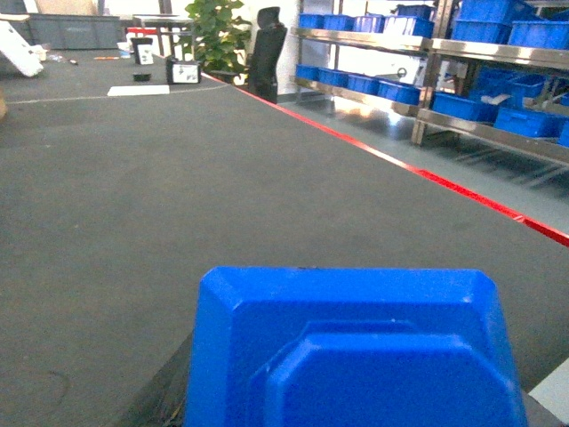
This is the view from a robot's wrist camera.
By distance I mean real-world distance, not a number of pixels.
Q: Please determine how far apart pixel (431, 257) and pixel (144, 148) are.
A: It's about 67.8 cm.
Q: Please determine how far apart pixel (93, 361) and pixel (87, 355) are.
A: It's about 1.1 cm.
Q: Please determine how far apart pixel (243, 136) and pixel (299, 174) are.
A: It's about 27.5 cm.
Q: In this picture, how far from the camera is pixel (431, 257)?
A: The camera is 49.7 cm from pixel (431, 257).
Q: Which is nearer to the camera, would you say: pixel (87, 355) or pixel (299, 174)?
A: pixel (87, 355)
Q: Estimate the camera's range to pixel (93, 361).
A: Its depth is about 33.3 cm.
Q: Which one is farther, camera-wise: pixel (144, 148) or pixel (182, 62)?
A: Pixel (182, 62), I'd say.
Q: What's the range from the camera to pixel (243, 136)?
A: 93.4 cm or so.
